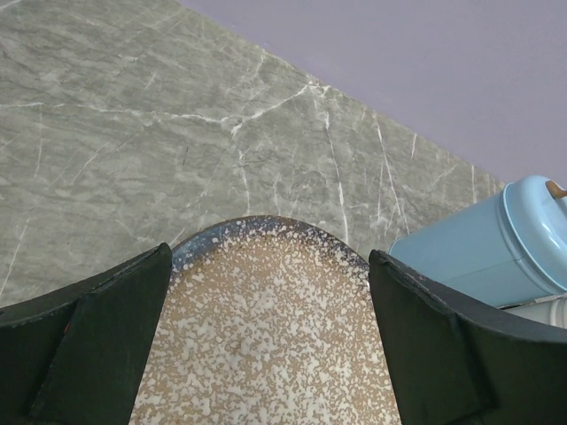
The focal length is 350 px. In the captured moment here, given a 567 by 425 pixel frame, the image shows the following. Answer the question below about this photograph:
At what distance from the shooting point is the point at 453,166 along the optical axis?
59.0 cm

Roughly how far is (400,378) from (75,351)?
93mm

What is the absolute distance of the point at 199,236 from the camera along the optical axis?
0.903ft

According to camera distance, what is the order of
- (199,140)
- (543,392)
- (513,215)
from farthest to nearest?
(199,140), (513,215), (543,392)

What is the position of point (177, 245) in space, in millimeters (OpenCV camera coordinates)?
(-79, 23, 263)

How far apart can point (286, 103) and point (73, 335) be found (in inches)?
15.45

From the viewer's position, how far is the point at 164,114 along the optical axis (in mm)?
331

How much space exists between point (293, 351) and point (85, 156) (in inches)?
9.18

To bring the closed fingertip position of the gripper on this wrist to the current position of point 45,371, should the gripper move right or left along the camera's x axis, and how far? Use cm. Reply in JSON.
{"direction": "left", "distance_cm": 4.4}

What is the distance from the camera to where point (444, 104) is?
1.737 feet

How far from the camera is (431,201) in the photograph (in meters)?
0.51

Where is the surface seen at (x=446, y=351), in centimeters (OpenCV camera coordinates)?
(3.8, 3.1, 7.9)

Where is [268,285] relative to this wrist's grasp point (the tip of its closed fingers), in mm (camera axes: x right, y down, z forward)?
(-6, 44, 154)

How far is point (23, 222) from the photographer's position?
0.773 feet

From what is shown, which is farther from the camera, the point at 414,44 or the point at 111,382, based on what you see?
the point at 414,44

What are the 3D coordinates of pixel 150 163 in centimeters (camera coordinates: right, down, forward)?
(-11.6, -4.5, 30.3)

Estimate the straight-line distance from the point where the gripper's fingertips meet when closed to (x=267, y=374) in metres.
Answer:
0.16

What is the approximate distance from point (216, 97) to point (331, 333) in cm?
26.9

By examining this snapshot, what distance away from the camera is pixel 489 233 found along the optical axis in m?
0.31

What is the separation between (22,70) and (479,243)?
0.42 metres

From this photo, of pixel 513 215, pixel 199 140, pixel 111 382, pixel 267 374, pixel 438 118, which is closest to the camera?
pixel 111 382

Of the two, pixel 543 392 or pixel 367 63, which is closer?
pixel 543 392

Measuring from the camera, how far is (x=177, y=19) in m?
0.40

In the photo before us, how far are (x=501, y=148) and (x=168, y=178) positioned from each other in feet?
1.88

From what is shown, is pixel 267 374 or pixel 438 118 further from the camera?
pixel 438 118

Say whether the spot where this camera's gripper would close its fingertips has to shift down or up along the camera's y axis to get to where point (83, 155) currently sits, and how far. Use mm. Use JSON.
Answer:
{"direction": "up", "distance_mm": 65}

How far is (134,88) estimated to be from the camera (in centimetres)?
32.6
